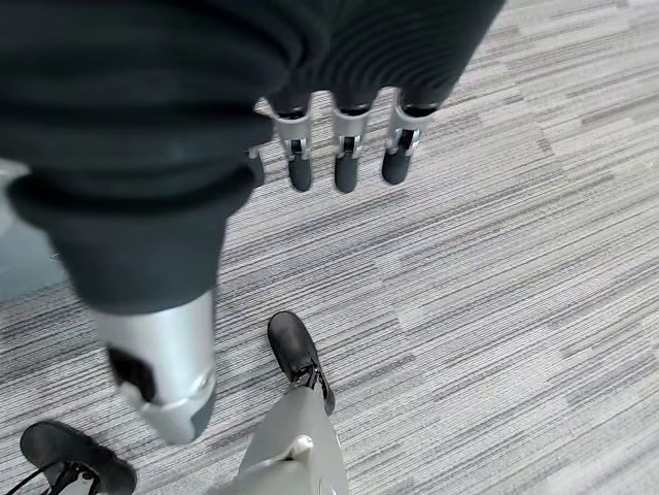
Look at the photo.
- distant one of pixel (x=498, y=312), pixel (x=79, y=364): pixel (x=498, y=312)
- lens-to-pixel (x=359, y=56) distance (metres): 0.081
- more distant of pixel (x=203, y=315) / pixel (x=286, y=221): pixel (x=286, y=221)
- pixel (x=48, y=362) ↔ pixel (x=498, y=312) distance (metres): 0.773
- greater camera distance (pixel (x=434, y=163), pixel (x=48, y=362)): pixel (x=434, y=163)
